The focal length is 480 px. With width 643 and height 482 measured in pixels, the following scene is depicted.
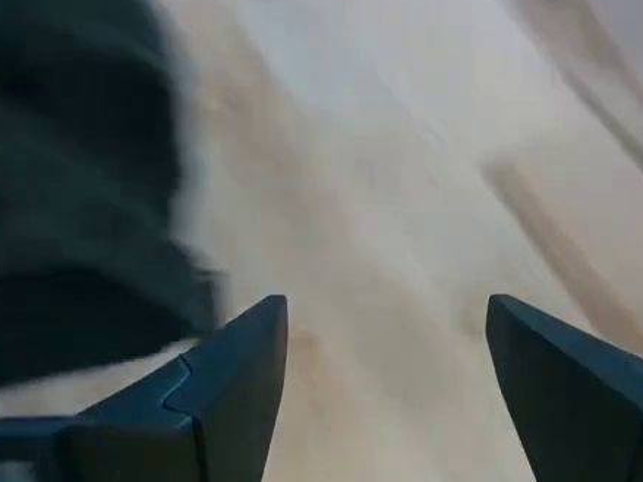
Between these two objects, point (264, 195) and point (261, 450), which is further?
point (264, 195)

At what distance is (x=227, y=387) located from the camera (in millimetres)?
67

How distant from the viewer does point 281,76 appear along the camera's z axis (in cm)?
19.5

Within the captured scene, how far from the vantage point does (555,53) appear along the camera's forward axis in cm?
15.7

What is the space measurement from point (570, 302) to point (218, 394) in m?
0.128

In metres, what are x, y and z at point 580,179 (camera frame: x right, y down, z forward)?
(0.086, -0.020, 0.152)

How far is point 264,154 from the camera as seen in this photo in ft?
0.640

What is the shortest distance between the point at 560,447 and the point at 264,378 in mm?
51

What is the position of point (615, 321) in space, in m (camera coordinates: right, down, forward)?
(0.094, 0.026, 0.145)

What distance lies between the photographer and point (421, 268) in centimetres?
16.9

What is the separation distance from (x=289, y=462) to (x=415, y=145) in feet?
0.419

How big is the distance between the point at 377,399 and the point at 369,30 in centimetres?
13.8

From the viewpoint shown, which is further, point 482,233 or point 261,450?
point 482,233

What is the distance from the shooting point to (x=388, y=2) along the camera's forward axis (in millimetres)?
180

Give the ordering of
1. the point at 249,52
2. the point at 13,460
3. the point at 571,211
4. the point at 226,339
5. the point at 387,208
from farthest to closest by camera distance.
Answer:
the point at 249,52, the point at 387,208, the point at 571,211, the point at 226,339, the point at 13,460

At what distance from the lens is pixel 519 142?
0.160 metres

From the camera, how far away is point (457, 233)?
0.165 metres

